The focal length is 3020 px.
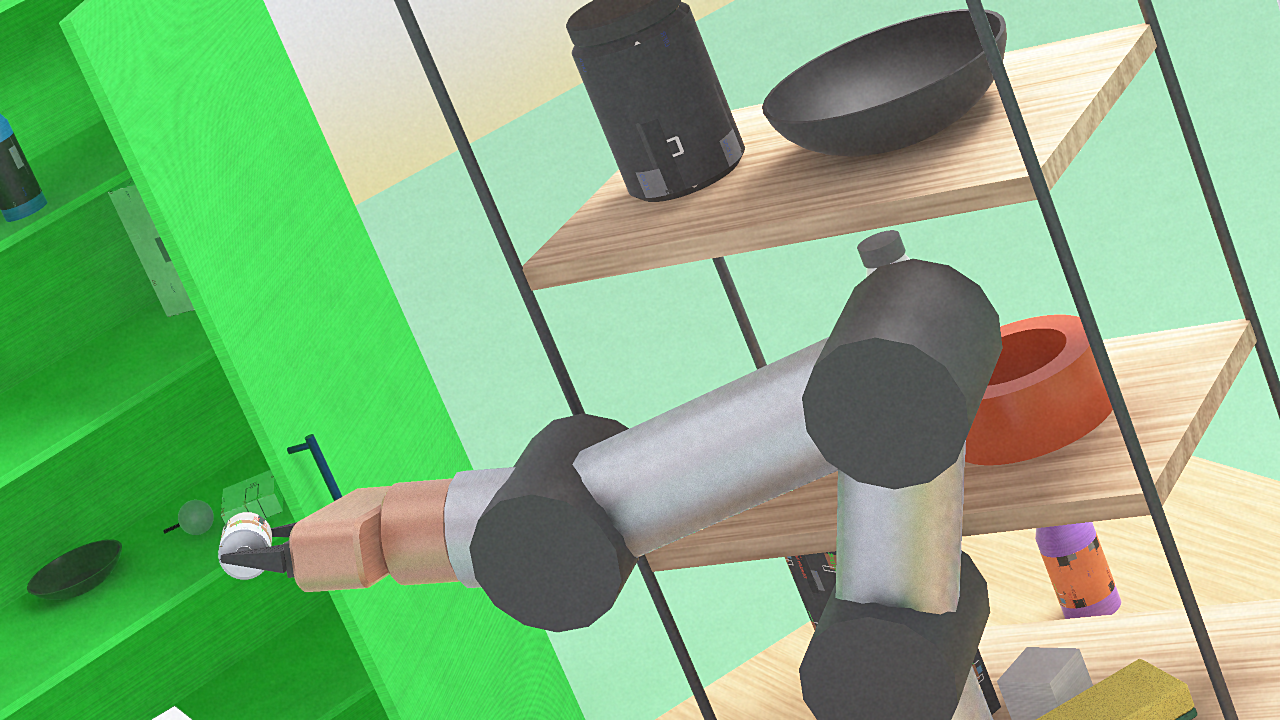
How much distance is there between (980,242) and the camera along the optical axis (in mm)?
4937

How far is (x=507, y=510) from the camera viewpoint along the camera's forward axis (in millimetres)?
1838

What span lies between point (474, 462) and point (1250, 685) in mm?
2979

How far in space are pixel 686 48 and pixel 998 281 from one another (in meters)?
2.87

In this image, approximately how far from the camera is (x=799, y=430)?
5.791ft

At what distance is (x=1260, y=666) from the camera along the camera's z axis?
2022 mm

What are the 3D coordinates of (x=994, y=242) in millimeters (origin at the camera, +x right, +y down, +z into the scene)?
(576, -191, 4913)

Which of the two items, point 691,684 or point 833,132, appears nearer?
point 833,132

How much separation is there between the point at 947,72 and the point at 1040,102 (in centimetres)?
10.1

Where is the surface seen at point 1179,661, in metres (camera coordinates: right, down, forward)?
(0.369, 0.206, 2.068)

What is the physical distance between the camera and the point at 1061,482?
74.02 inches

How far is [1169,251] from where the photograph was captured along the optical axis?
4.60 metres

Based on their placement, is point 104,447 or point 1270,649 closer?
point 1270,649

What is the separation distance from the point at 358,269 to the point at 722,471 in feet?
5.96

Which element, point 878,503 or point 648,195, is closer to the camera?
point 878,503

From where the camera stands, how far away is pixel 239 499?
364.6 cm

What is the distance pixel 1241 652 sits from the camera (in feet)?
6.72
